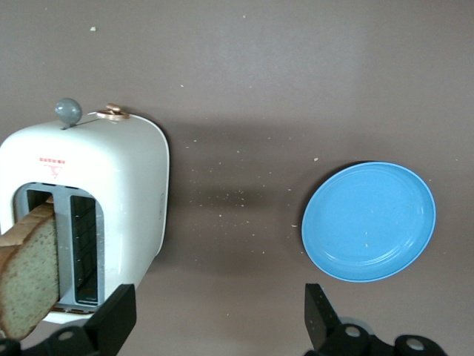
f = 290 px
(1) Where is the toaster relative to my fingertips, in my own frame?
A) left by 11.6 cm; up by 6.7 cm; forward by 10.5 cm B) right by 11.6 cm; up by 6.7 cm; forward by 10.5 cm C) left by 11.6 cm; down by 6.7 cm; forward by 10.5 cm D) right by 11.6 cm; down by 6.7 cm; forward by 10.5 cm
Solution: A)
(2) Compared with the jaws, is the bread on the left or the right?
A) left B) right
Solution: A)
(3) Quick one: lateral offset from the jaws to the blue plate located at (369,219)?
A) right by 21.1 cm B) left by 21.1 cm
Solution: A)
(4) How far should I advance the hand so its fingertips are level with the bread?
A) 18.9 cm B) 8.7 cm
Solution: B)
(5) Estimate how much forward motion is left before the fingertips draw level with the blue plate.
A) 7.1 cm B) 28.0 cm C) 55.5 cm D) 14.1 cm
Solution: B)
